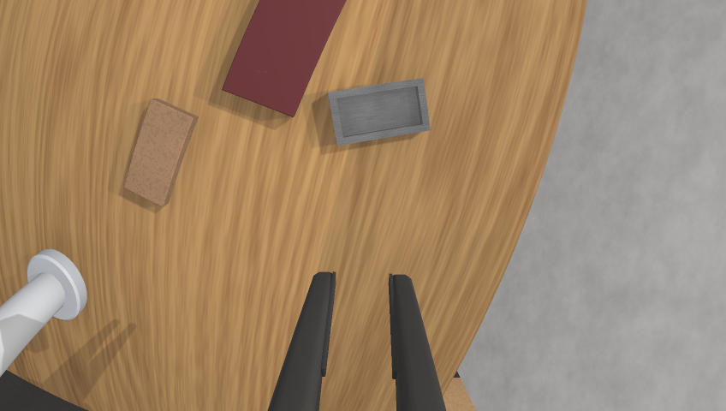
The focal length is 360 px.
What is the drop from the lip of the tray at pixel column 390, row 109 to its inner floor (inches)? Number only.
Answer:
0.3
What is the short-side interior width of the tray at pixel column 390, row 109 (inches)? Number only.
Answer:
1.3
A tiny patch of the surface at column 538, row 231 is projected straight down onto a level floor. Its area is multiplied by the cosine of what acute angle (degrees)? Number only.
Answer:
90
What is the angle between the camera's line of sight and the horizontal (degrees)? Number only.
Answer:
72
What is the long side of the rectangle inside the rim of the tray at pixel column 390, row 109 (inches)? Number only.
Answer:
2.8
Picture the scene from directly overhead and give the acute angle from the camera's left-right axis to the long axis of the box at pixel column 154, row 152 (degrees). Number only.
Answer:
63
